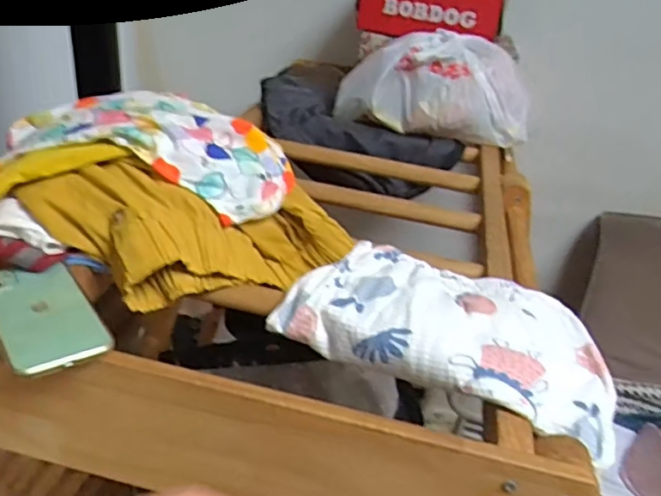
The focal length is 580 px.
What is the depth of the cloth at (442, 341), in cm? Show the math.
Endpoints: (267, 317), (615, 458)
True size ≈ 36.0 cm
Apparent size = √((615 − 267)² + (458 − 317)²) = 375 px
Distance = focal length × true size ÷ apparent size = 580 × 36.0 ÷ 375 = 55.7 cm
